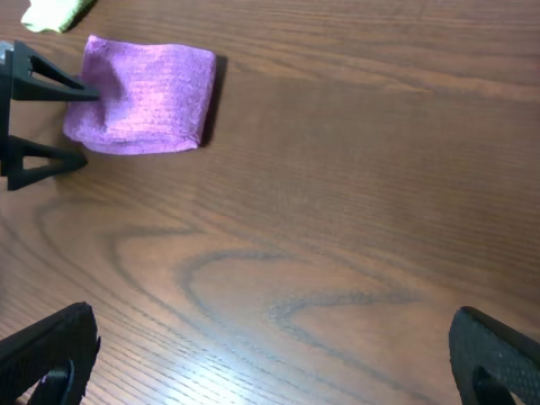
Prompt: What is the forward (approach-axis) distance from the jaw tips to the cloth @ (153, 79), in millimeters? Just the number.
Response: 320

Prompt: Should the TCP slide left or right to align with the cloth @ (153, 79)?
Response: left

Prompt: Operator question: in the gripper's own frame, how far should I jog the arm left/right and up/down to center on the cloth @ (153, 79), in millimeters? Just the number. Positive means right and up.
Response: (-121, 30)

